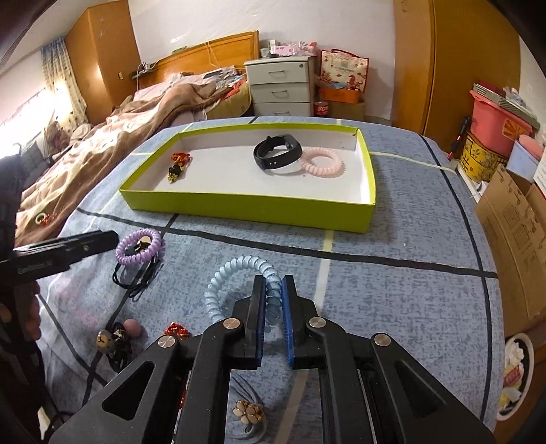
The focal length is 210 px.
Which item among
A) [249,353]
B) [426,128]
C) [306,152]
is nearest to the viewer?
[249,353]

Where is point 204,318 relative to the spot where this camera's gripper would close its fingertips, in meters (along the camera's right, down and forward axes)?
(-0.048, 0.025, 0.003)

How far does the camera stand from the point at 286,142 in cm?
24.1

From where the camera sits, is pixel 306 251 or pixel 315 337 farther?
pixel 306 251

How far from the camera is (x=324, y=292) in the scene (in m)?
0.14

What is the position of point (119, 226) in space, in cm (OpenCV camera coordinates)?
(-18.5, -0.3, 20.8)

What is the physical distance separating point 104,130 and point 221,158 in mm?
1484

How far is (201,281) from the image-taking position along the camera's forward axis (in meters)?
0.15

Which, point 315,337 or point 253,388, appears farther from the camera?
point 253,388

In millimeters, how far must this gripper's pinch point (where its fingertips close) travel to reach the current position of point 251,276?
24

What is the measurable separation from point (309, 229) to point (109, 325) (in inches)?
7.74

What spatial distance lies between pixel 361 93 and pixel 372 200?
1.53 metres

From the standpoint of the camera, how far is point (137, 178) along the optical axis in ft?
0.76

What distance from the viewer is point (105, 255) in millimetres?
181

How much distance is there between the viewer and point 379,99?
1.27 m

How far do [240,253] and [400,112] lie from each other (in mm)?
1452

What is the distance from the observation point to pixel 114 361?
0.10 metres

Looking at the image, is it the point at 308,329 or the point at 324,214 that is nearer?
the point at 308,329

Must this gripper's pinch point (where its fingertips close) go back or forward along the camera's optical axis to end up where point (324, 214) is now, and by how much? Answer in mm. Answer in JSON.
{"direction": "forward", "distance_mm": 29}

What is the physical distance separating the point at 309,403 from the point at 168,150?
13.60 inches

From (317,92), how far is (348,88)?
0.750 feet

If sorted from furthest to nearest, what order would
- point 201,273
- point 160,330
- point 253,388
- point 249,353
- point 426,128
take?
1. point 426,128
2. point 201,273
3. point 160,330
4. point 253,388
5. point 249,353

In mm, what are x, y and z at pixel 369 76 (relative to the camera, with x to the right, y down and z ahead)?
(752, -1180, 1169)

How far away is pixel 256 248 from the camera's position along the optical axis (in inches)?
6.56

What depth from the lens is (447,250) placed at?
0.14 m

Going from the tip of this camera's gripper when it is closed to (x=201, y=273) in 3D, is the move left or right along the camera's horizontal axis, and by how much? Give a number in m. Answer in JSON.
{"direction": "left", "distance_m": 0.056}

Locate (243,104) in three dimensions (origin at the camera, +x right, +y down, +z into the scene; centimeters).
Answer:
(-17.7, -78.1, 113.8)
